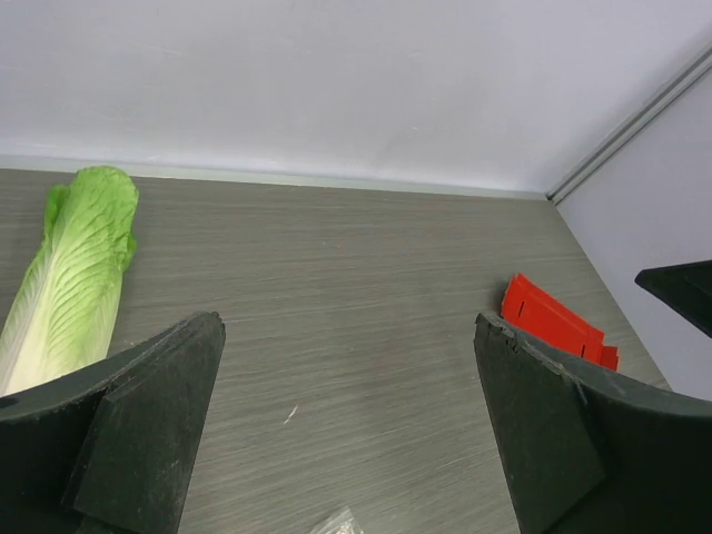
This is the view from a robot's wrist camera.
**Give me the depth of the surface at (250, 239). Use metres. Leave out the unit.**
0.560

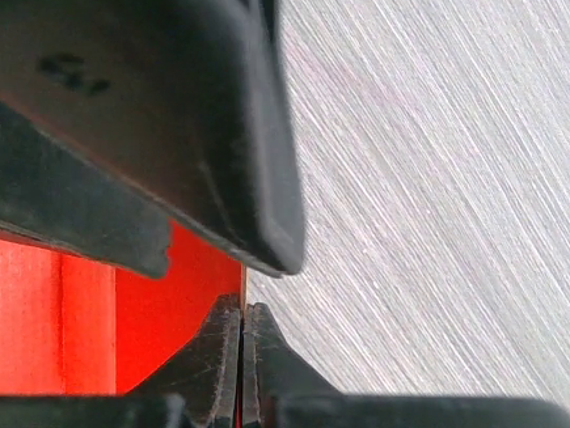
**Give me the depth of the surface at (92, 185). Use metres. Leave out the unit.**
0.097

